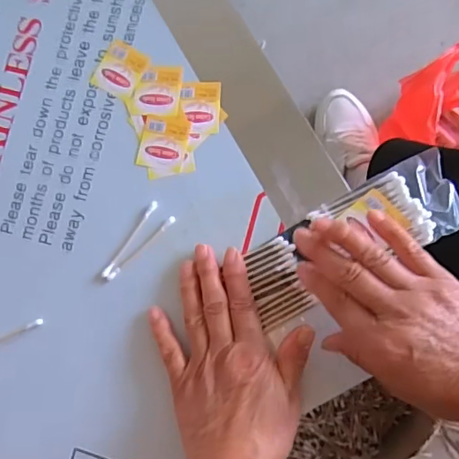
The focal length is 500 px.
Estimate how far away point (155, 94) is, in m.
0.41
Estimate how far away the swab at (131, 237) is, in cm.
40.3
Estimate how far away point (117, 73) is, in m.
0.42
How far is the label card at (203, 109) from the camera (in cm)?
40.9
